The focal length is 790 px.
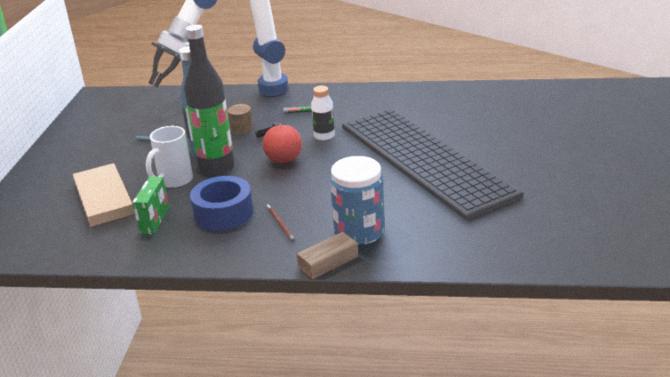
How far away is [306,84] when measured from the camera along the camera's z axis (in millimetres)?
1950

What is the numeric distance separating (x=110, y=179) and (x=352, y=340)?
3.301 ft

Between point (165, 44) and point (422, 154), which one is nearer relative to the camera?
point (422, 154)

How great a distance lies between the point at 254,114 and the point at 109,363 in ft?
2.888

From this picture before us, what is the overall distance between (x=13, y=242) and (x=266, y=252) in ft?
1.561

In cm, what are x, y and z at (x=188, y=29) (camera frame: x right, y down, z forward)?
(-27.1, -29.5, 146.5)

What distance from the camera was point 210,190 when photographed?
1489 mm

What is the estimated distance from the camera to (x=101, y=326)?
7.059 ft

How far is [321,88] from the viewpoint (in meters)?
1.663

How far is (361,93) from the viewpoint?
188.3 centimetres

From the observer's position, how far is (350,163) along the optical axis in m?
1.349

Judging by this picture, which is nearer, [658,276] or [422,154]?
[658,276]

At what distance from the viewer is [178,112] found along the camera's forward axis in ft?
6.103

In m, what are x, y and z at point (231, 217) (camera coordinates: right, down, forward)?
(-0.186, 0.052, 1.425)

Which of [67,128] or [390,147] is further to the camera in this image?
[67,128]

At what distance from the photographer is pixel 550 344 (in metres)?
2.254

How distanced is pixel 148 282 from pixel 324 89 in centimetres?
56.9
